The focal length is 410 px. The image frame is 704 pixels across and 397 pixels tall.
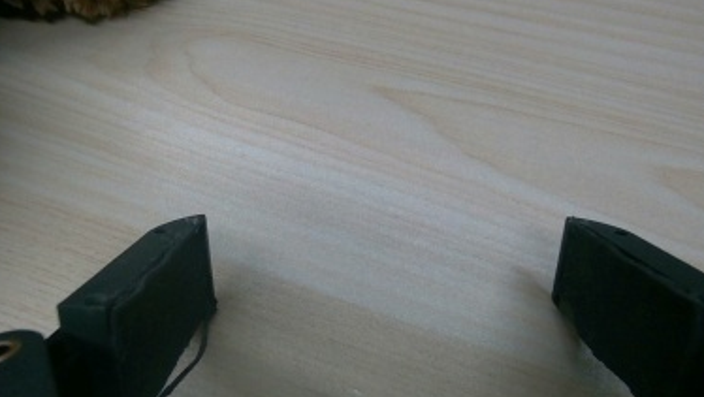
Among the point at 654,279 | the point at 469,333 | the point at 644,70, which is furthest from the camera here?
the point at 644,70

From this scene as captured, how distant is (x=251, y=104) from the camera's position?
0.432ft

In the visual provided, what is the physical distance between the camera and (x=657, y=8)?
0.157 meters

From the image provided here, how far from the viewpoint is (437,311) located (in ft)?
0.325

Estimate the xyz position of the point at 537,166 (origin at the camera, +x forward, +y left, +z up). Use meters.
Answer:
(0.121, -0.055, 0.009)

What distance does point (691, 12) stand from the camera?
0.156 m

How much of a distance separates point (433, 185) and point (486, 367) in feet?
0.163

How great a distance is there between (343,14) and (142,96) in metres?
0.078

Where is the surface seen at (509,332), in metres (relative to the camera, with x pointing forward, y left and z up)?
(0.097, -0.037, -0.032)

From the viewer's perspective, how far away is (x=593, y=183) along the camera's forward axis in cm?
11.8

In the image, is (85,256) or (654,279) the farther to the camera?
(85,256)

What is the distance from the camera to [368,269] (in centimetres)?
10.4

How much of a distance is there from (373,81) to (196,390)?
10.3cm

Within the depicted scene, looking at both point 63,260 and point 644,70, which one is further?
point 644,70

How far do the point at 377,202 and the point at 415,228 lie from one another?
0.042 feet

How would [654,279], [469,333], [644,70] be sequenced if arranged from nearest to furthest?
[654,279], [469,333], [644,70]

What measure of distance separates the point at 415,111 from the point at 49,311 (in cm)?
11.4

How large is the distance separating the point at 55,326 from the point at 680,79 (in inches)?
7.86

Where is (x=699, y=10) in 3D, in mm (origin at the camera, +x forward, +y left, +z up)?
(157, -131, 71)

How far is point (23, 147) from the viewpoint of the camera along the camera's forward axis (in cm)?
12.2

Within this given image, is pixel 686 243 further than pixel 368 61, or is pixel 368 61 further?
pixel 368 61

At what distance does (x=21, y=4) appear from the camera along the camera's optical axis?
0.145 metres

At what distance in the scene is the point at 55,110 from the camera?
0.427 ft
